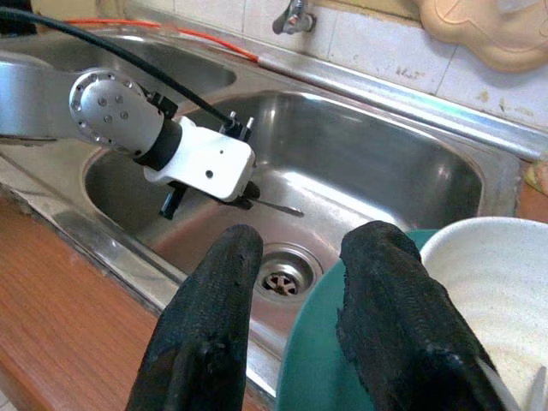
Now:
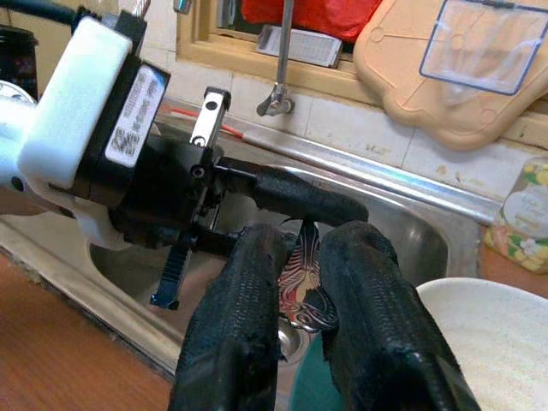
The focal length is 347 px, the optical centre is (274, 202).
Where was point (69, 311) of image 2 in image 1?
[60, 243]
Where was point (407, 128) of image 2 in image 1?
[447, 46]
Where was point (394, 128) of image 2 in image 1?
[431, 47]
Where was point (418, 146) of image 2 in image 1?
[458, 69]
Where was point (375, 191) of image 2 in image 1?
[404, 121]
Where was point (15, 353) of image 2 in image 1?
[2, 284]
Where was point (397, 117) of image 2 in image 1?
[437, 33]
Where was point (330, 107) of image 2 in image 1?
[358, 23]
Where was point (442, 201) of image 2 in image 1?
[480, 133]
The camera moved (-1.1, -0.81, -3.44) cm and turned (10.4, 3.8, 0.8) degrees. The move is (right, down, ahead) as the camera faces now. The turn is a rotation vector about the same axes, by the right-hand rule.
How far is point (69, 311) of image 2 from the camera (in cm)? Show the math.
Match in image 1: (60, 243)
Lens distortion: small
With the camera's turn undone = (60, 243) rotated by (-10.4, -3.8, -0.8) degrees = (18, 316)
Disparity in x = 18 - 69 = -51 px
Pixels from centre = 18 - 274 = -256 px
Depth = (focal length × move right - pixels from centre × move ahead) / disparity = (347 × (-1.1) - (-256) × (-3.44)) / (-51) = (-381.7 - 880.64) / (-51) = -1262.34 / (-51) = 24.8 cm
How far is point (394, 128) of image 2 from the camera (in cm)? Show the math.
Match in image 1: (431, 47)
Lens distortion: small
With the camera's turn undone = (431, 47) rotated by (-10.4, -3.8, -0.8) degrees = (394, 119)
Disparity in y = 119 - 128 = -9 px, too small to triangulate
Depth by eye ≈ 56.1 cm
